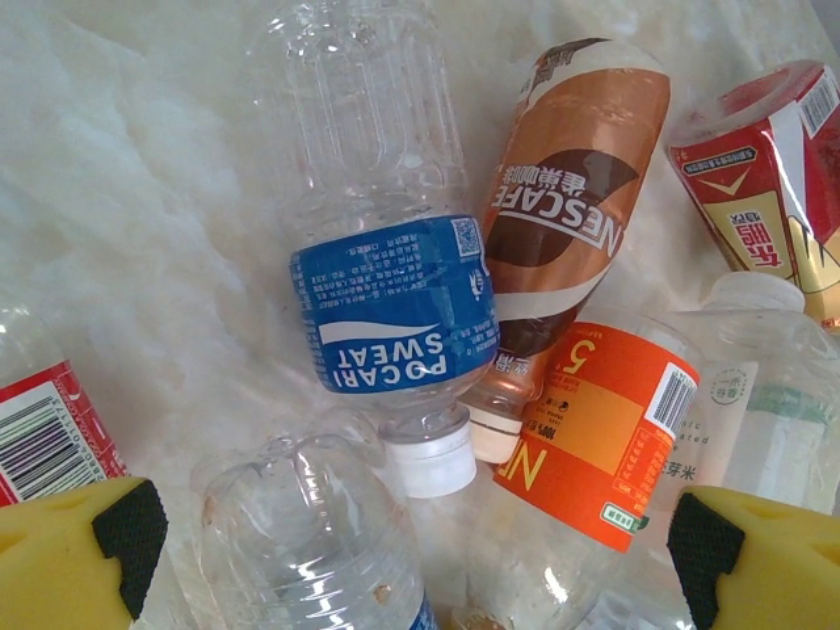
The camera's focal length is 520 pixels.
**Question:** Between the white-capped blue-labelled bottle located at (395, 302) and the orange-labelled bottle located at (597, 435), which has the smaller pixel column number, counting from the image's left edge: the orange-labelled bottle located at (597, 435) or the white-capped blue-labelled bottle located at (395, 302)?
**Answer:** the white-capped blue-labelled bottle

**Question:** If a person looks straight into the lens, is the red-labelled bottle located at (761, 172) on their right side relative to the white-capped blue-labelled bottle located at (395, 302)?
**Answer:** no

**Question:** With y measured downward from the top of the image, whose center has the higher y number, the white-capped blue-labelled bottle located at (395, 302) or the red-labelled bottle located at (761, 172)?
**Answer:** the white-capped blue-labelled bottle

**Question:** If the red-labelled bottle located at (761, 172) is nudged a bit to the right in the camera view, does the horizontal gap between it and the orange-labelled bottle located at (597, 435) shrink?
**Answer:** no

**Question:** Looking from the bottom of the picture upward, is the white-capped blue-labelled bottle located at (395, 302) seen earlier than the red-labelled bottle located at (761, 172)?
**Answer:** yes

